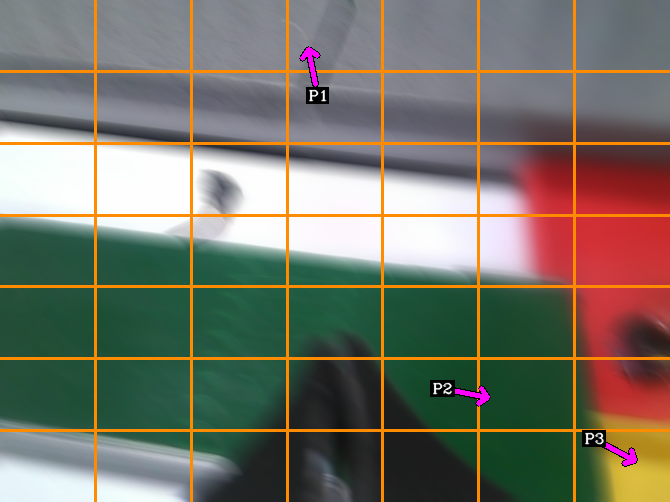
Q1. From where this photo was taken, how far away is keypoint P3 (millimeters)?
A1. 346 mm

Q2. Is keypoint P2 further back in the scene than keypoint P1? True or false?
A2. false

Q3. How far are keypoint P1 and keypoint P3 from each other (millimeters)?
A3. 435 mm

